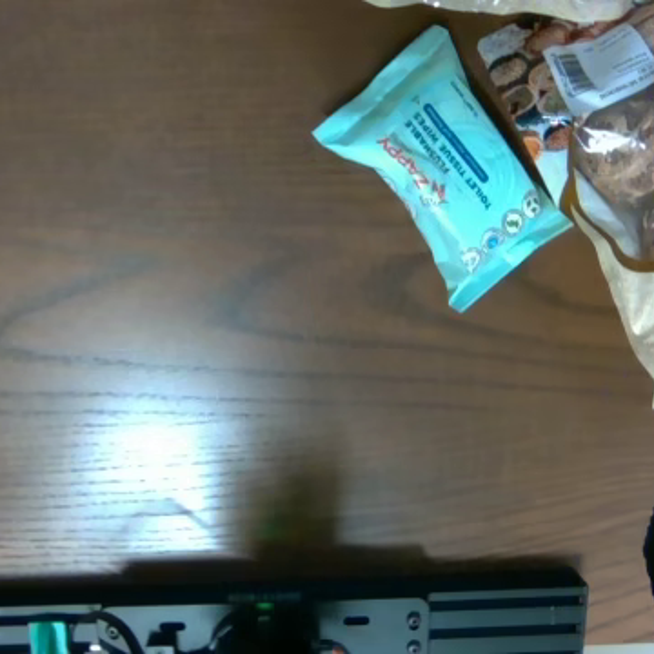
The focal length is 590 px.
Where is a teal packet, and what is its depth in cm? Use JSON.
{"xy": [415, 129], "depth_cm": 29.4}
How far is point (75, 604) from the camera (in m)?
0.36
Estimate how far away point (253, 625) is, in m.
0.35
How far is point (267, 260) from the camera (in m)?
0.34
